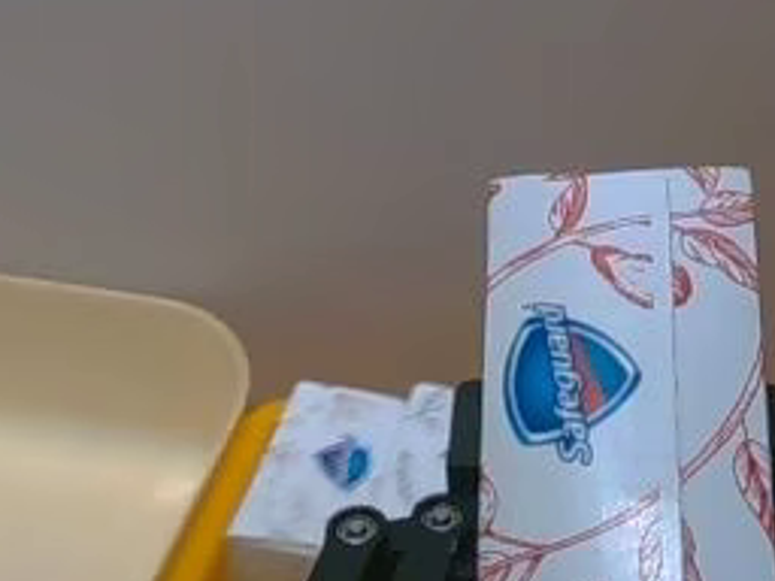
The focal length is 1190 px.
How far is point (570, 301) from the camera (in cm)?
14.9
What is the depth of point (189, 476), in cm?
46.4
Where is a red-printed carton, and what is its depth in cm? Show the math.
Position in the image: (625, 452)
Opposite edges: (483, 411), (762, 404)
Span in the image = sqrt((762 - 483)**2 + (411 - 404)**2) = 279 px
Physical span ~ 3.4 cm
Depth = focal length * physical span / span in the image = 1190 * 3.4 / 279 = 14.5 cm
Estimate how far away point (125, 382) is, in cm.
45.6
